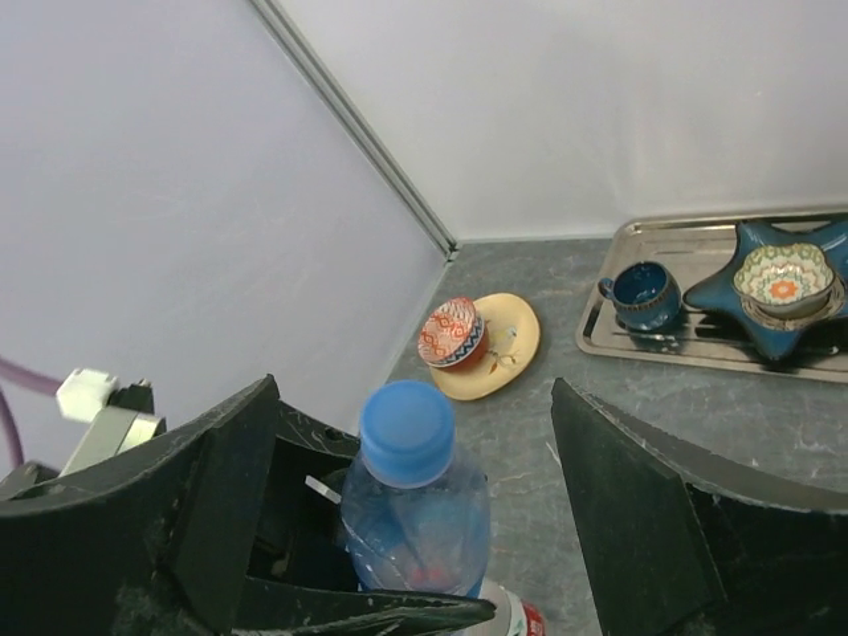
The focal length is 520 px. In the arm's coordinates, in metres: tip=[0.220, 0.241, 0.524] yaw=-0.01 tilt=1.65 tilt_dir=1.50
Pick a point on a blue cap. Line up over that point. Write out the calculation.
Blue cap: pixel (407, 431)
Going straight down, the gripper lands: below the image
Error right in the image ≈ -0.019 m
Error up in the image ≈ 0.008 m
Image right, in the arm's axes = (cos(yaw), sin(yaw)) = (cos(-0.01), sin(-0.01)) = (1.000, -0.010)
Image up, in the arm's axes = (-sin(yaw), cos(yaw)) = (0.010, 1.000)
Move = error right × image right + error up × image up = -0.019 × (1.000, -0.010) + 0.008 × (0.010, 1.000) = (-0.019, 0.008) m
New position = tip + move = (0.220, 0.241) + (-0.019, 0.008) = (0.201, 0.249) m
Distance to move = √((-0.019)² + 0.008²) = 0.021 m
Already lined up (within 0.02 m)? 0.021 ≥ 0.02, so no
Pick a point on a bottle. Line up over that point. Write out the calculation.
Bottle: pixel (416, 489)
Going straight down, the gripper lands: below the image
Error right in the image ≈ -0.036 m
Error up in the image ≈ 0.005 m
Image right, in the arm's axes = (cos(yaw), sin(yaw)) = (cos(-0.01), sin(-0.01)) = (1.000, -0.010)
Image up, in the arm's axes = (-sin(yaw), cos(yaw)) = (0.010, 1.000)
Move = error right × image right + error up × image up = -0.036 × (1.000, -0.010) + 0.005 × (0.010, 1.000) = (-0.036, 0.005) m
New position = tip + move = (0.220, 0.241) + (-0.036, 0.005) = (0.184, 0.246) m
Distance to move = √((-0.036)² + 0.005²) = 0.036 m
Already lined up (within 0.02 m)? 0.036 ≥ 0.02, so no
